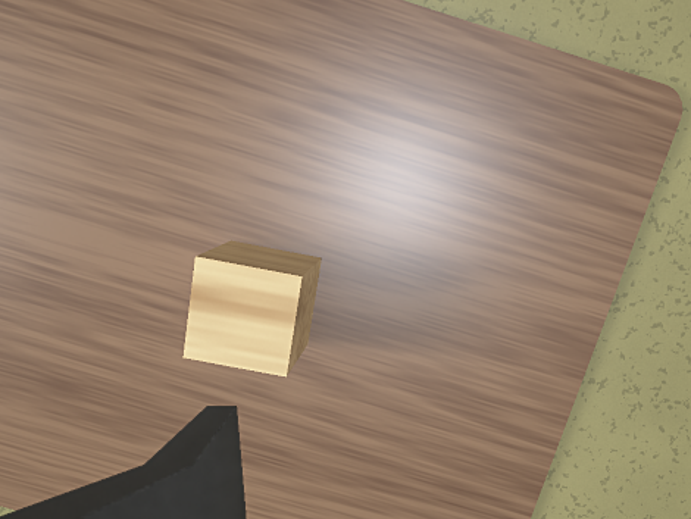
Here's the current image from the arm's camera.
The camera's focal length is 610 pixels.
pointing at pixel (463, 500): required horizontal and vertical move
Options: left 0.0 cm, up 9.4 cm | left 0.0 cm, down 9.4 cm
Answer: left 0.0 cm, down 9.4 cm
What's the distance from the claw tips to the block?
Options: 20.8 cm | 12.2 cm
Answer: 12.2 cm
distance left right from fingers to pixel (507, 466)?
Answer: right 1.7 cm
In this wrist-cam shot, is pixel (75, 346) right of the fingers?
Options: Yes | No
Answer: No
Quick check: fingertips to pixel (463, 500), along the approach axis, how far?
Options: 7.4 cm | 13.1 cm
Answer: 13.1 cm
